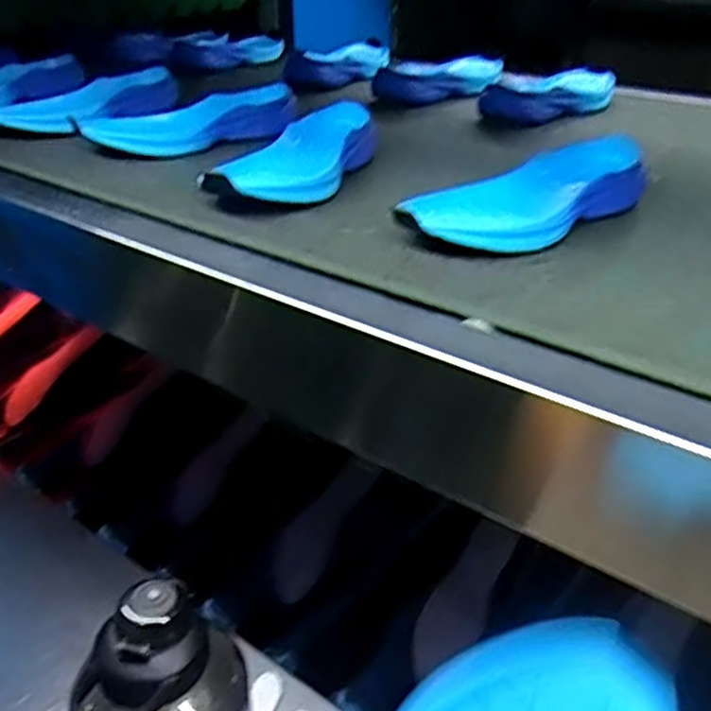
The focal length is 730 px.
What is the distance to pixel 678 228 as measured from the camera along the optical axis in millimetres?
582

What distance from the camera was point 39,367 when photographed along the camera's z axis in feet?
3.54

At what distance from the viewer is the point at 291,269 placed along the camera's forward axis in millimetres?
494

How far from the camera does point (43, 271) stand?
62.8 centimetres

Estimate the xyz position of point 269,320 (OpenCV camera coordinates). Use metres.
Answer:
(-0.145, -0.060, 1.229)

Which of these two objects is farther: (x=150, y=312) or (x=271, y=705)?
(x=150, y=312)

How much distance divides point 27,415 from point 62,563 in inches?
11.40

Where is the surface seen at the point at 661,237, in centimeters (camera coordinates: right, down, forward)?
(23.7, -9.1, 56.3)

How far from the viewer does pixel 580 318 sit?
1.467 feet

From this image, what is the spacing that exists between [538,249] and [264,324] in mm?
765

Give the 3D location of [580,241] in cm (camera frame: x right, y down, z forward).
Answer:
(16.9, -8.6, 54.6)

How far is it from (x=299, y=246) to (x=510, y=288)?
15.8cm

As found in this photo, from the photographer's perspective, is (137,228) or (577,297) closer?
(577,297)

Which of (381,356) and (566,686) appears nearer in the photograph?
(566,686)

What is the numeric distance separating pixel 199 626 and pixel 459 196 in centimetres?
36.7

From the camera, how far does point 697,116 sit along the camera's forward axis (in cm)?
84.5

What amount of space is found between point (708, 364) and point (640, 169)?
25.1cm

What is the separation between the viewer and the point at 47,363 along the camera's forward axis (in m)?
1.08

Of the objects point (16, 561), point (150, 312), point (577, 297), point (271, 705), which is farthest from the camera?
point (150, 312)

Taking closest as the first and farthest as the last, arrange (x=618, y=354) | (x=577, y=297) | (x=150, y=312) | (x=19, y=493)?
(x=618, y=354) < (x=577, y=297) < (x=19, y=493) < (x=150, y=312)

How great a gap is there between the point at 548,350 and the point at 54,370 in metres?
0.88

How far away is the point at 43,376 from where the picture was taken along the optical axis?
1.08 m

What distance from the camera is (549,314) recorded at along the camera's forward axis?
0.45m
